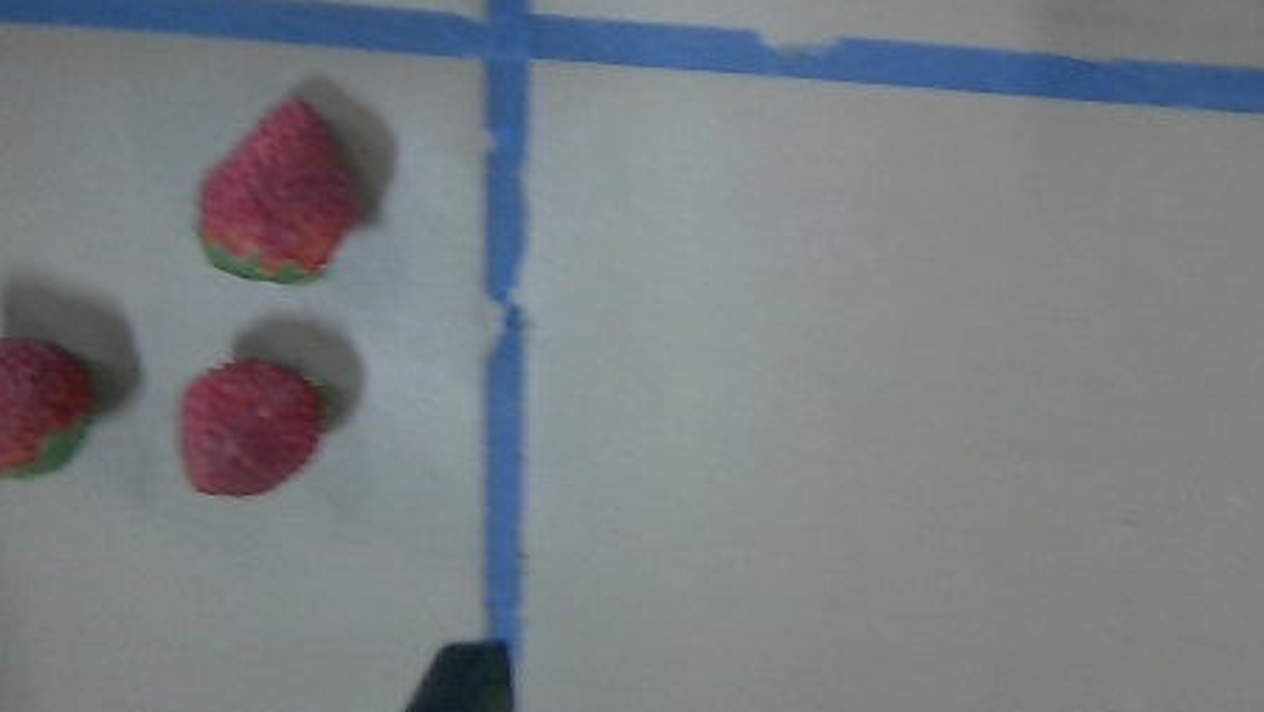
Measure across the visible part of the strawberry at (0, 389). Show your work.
True span ≈ 3.2 cm
Edge pixels: (0, 339), (0, 474)
Apparent span = 474 - 339 = 135 px
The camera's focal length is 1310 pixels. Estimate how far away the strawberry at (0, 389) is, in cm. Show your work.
Depth = focal length × true span / apparent span = 1310 × 3.2 / 135 = 31.1 cm
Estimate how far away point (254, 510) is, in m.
0.341
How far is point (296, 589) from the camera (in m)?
0.350
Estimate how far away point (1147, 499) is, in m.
0.329
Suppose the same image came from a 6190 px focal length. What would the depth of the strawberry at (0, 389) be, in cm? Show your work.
Depth = focal length × true span / apparent span = 6190 × 3.2 / 135 = 146.7 cm
